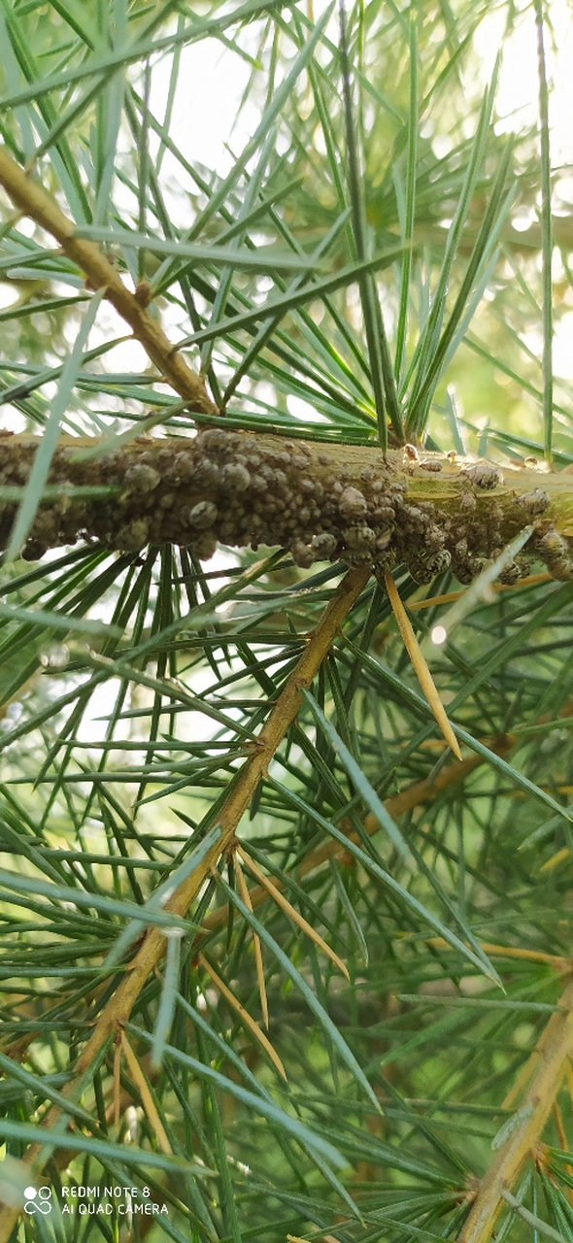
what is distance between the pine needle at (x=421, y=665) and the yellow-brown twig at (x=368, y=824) 7.8 centimetres.
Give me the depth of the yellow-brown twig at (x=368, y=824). 20.9 centimetres.
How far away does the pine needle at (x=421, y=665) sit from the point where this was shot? 13.9 centimetres.
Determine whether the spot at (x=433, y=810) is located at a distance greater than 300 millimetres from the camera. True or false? False.
